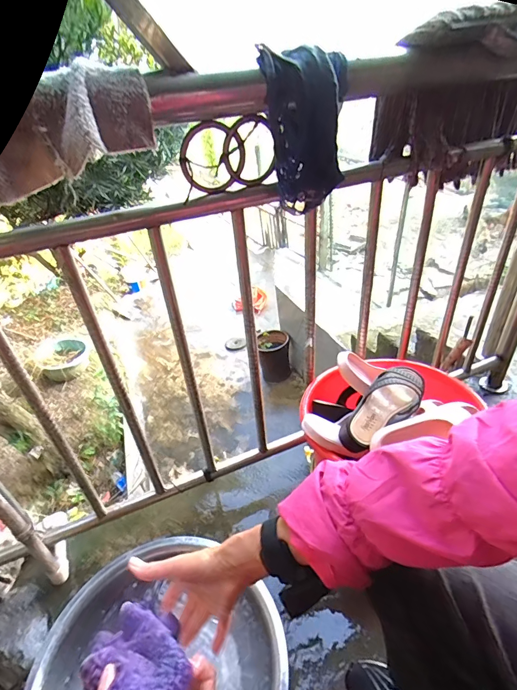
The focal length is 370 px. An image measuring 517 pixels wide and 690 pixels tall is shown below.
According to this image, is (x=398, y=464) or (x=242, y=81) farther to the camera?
(x=242, y=81)

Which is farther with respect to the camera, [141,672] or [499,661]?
[499,661]

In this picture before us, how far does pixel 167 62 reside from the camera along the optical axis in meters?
0.438

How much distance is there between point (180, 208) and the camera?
54.0 centimetres

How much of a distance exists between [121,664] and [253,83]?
647 millimetres

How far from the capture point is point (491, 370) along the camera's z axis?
4.152 feet

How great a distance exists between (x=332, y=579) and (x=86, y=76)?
0.583 meters

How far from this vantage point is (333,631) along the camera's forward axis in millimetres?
721

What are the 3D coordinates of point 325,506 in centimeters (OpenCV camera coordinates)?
(6.6, 16.0, 37.0)

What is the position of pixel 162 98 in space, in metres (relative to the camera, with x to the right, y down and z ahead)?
(-0.114, -0.295, 0.448)

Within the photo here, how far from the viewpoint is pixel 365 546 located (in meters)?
0.349

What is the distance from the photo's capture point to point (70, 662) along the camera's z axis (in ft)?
2.184

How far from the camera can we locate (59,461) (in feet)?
8.118

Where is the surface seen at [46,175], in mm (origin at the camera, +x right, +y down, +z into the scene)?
(-243, -194, 428)

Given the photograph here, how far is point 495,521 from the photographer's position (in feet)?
0.863

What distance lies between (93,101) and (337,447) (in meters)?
0.608

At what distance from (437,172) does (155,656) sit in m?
0.830

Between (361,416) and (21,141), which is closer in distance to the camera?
(21,141)

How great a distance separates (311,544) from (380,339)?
1838 mm

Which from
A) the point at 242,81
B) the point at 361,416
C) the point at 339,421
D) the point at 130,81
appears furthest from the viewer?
the point at 339,421

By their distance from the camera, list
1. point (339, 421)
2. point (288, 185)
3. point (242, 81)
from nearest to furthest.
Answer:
point (242, 81)
point (288, 185)
point (339, 421)

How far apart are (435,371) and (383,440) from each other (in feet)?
0.954

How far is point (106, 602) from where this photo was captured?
0.725m
